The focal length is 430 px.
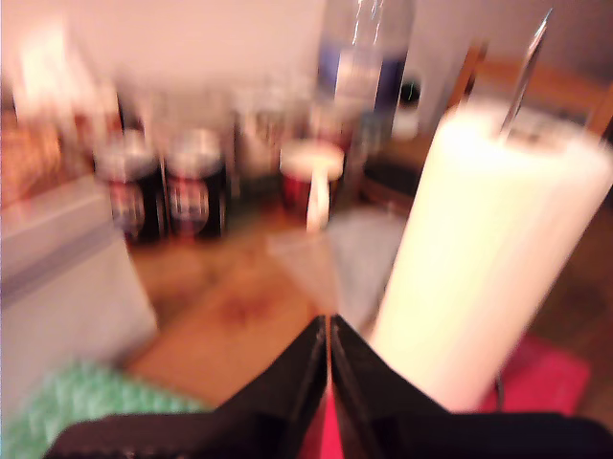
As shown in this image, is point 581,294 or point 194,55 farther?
point 194,55

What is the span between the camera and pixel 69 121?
531mm

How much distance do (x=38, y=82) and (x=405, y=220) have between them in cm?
50.0

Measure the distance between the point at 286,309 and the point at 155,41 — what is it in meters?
0.456

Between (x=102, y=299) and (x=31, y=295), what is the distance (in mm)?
57

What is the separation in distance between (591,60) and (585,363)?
1336 mm

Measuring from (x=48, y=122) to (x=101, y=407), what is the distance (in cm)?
38.5

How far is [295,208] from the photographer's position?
0.559 m

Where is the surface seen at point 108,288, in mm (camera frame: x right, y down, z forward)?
(-159, 42, 338)

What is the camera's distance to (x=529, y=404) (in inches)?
14.27

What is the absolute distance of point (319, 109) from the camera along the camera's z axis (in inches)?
24.47

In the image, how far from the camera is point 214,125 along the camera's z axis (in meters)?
0.532

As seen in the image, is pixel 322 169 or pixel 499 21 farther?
pixel 499 21

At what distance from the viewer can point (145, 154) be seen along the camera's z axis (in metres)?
0.457

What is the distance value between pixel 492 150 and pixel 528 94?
0.746 metres

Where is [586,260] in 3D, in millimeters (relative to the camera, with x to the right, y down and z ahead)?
(352, 33, 561)

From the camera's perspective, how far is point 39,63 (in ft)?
1.738

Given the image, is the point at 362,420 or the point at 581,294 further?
the point at 581,294

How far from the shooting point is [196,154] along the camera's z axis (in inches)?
18.48

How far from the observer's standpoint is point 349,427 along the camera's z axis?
0.318 ft

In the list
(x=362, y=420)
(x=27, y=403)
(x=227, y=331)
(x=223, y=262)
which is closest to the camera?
(x=362, y=420)

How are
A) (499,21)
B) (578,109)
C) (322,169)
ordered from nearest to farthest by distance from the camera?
(322,169), (578,109), (499,21)

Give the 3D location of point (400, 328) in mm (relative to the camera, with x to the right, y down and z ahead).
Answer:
(63, 67, 310)
